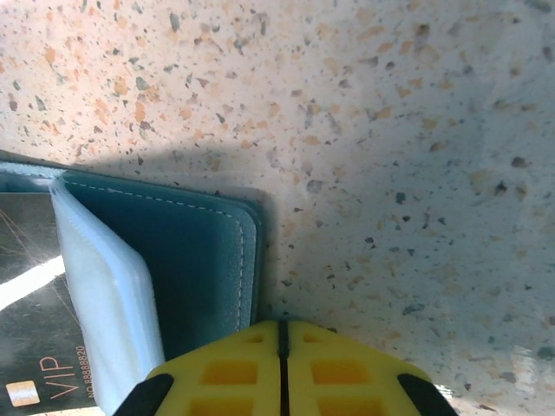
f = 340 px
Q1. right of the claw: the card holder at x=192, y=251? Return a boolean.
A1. False

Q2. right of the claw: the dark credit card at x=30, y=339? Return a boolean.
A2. False

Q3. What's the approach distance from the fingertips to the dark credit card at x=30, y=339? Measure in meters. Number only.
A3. 0.011

